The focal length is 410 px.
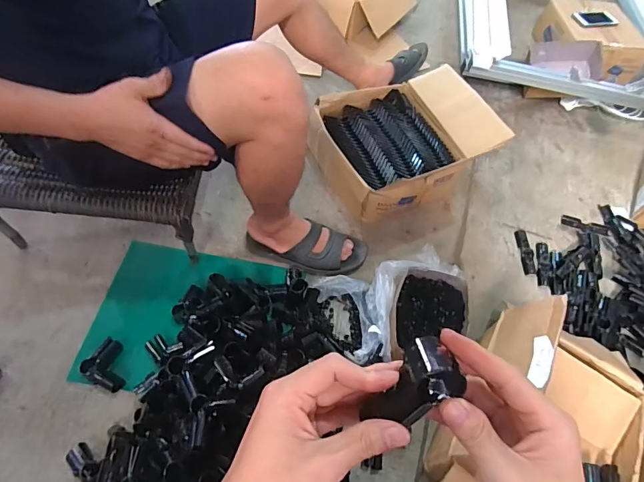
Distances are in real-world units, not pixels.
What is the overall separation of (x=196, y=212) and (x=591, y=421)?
92.7 cm

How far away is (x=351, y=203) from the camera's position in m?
1.02

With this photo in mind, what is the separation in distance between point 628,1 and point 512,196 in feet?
4.29

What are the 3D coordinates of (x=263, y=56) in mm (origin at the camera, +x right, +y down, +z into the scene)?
(-73, -231, 517)

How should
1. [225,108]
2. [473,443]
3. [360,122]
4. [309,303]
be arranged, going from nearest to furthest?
[473,443] → [225,108] → [309,303] → [360,122]

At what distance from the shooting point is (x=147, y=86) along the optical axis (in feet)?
1.80

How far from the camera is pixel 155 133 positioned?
22.56 inches

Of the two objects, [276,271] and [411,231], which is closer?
[276,271]

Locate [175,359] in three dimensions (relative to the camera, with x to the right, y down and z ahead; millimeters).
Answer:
(-252, 203, 710)

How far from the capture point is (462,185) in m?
1.15

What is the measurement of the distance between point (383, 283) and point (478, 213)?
0.41 metres

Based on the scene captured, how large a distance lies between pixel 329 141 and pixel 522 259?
569mm

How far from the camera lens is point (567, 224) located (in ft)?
3.69

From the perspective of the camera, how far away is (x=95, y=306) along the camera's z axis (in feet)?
2.78

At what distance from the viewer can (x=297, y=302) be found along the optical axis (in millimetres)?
869

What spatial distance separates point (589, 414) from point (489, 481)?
640mm

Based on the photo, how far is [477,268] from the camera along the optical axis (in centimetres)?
101.5

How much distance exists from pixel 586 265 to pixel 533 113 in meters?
0.57

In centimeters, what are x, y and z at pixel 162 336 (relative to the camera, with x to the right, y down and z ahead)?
(-31.9, 19.1, 82.8)

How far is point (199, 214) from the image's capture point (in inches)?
39.72

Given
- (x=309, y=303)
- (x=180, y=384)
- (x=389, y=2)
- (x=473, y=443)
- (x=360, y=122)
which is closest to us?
(x=473, y=443)

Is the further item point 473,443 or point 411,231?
point 411,231

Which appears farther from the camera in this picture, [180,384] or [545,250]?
[545,250]
